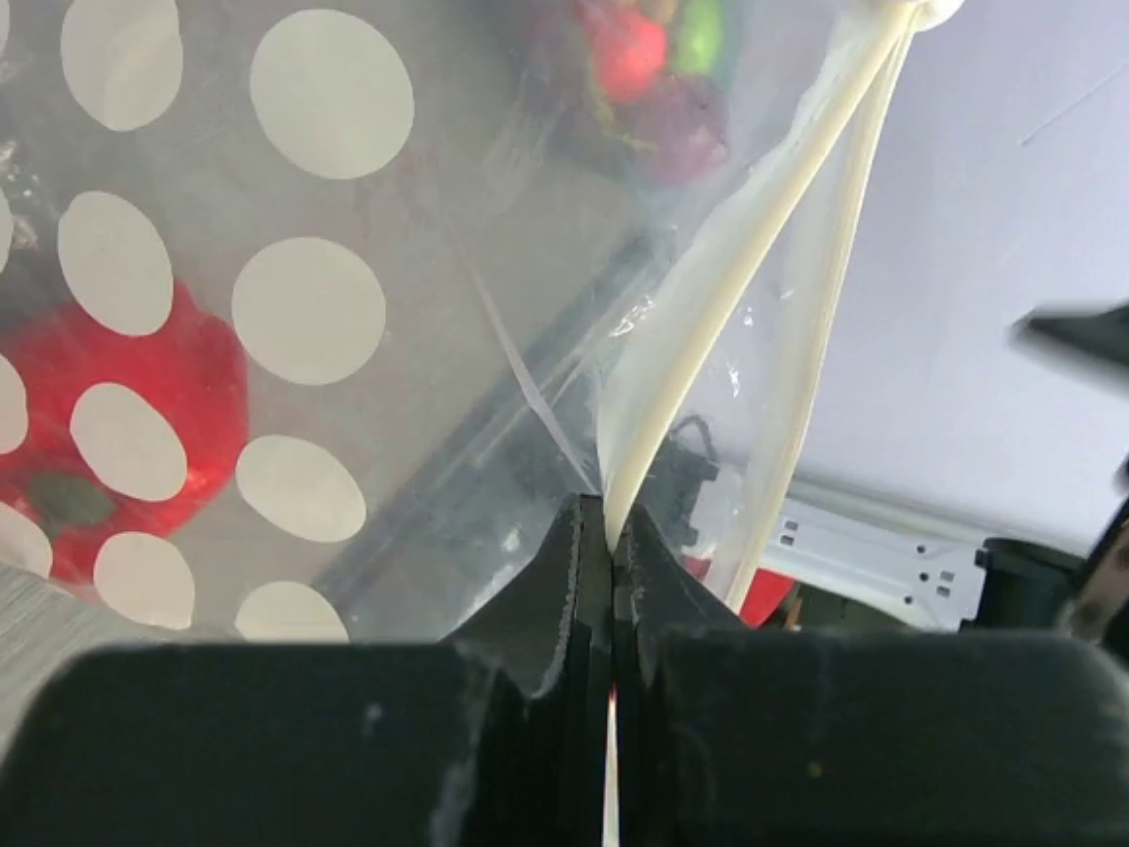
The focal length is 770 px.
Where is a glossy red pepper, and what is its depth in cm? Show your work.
Pixel: (187, 367)
Opposite edges: (55, 312), (181, 525)
Size in the image = √((181 - 55)² + (525 - 312)²) = 247 px
True size ≈ 8.5 cm
Distance from the camera = focal length · true size / size in the image = 770 · 8.5 / 247 = 26.5 cm
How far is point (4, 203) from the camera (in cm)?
24.6
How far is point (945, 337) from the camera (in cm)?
70.9
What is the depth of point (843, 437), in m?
0.826
